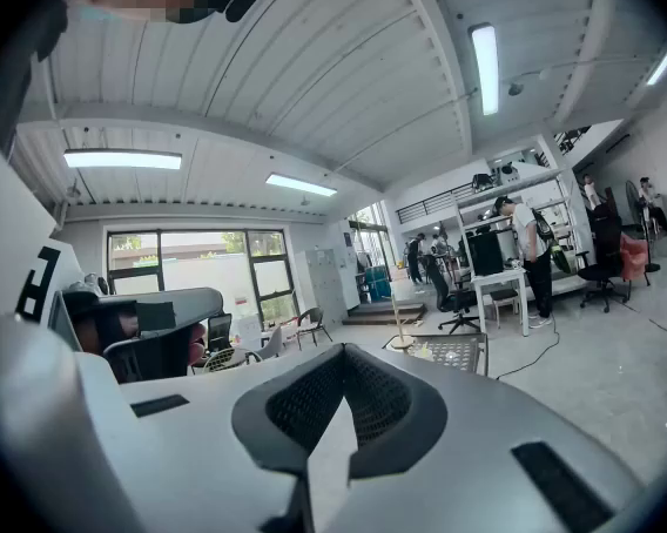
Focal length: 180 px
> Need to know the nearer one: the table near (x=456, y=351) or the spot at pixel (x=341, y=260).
table near (x=456, y=351)
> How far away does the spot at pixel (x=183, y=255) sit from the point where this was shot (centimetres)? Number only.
271.5
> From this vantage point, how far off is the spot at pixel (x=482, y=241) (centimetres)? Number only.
164.9
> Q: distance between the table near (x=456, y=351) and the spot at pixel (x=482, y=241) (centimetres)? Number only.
156.9
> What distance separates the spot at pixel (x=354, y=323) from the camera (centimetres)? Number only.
379.1
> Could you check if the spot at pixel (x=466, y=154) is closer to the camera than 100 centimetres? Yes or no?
no
